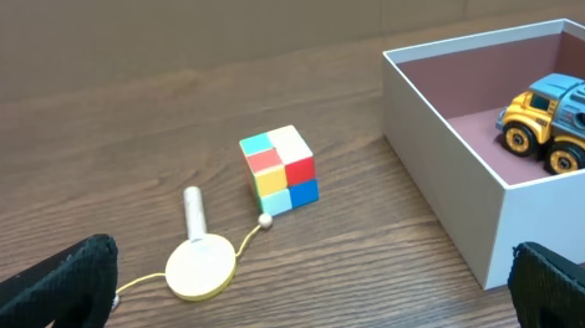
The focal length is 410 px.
Question: fingers to the colour cube @ x=278, y=153 how far
(Unit: cm)
Answer: 23.3 cm

Question: Quick one: lateral offset from the jaws to the toy truck @ x=576, y=119? (Unit: cm)
Answer: right 20.5 cm

